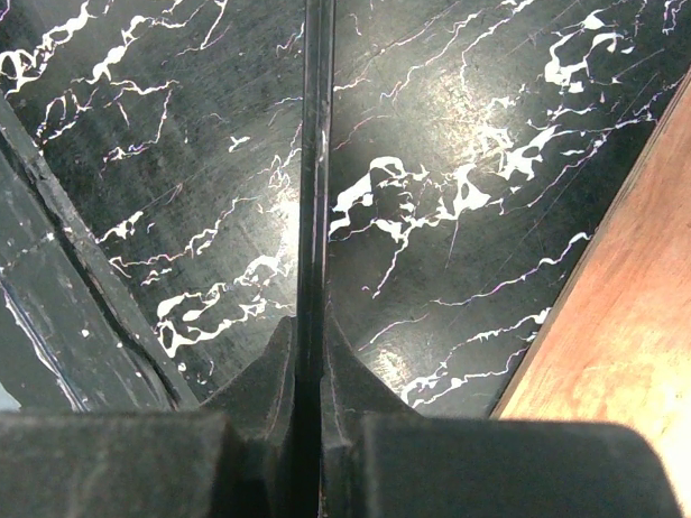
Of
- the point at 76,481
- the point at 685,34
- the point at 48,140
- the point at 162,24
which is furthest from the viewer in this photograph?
the point at 48,140

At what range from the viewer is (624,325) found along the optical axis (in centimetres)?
29.5

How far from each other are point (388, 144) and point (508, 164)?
0.237 ft

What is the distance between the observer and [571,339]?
0.987 ft

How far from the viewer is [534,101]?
0.287 meters

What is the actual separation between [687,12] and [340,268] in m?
0.236

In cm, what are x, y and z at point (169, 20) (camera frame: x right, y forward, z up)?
(-11.3, 30.4, 15.2)

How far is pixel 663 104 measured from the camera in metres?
0.279

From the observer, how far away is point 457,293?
31.6cm

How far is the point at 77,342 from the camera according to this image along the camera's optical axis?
0.366 meters

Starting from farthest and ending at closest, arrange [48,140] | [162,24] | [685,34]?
[48,140] → [162,24] → [685,34]

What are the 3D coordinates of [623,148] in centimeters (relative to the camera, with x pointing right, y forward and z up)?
(15.7, 28.6, 6.3)

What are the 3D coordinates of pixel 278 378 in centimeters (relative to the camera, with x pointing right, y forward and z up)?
(-1.3, 9.5, -2.4)

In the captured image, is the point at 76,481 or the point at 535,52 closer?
the point at 76,481

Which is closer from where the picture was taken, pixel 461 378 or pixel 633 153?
pixel 633 153

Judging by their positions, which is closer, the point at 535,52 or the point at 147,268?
the point at 535,52

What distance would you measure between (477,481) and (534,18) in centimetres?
30.3

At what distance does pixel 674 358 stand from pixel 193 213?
31.2 cm

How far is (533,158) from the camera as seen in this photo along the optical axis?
0.293 meters

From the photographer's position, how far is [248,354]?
34.6 cm

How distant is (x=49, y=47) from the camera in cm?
31.7

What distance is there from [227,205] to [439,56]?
16.2 cm

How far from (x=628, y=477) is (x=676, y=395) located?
327mm
